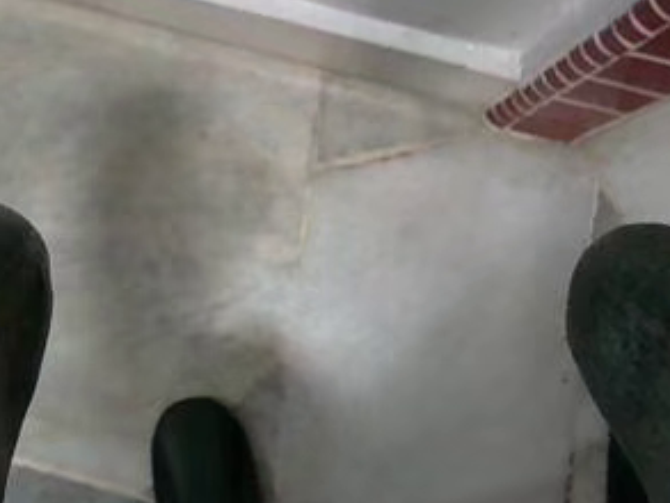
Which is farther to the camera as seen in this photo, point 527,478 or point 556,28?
point 527,478

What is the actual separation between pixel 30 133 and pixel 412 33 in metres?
0.279

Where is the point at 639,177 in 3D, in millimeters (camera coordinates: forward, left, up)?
(687, -218, 54)

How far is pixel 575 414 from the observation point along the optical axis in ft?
2.212

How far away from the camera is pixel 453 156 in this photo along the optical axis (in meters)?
0.674

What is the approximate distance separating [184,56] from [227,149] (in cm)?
7.6

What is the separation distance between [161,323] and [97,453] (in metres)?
0.099

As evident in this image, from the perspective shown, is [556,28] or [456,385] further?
[456,385]

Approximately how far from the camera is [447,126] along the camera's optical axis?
67.5 centimetres

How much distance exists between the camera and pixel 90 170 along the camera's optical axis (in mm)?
648

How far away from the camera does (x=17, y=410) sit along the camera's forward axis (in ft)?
0.297

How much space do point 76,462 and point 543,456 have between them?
1.057ft

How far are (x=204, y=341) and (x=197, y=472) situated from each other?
89mm

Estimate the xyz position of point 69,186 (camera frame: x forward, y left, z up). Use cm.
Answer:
(64.6, 18.9, 4.6)

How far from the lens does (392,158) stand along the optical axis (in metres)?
0.670

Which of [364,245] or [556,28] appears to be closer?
[556,28]

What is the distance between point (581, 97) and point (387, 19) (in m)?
0.125

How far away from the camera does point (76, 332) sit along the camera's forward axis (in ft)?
2.104

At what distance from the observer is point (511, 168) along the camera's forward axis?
67.8 cm

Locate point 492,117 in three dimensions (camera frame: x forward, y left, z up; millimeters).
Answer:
(669, -112, 95)

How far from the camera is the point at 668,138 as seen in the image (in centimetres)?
69.0
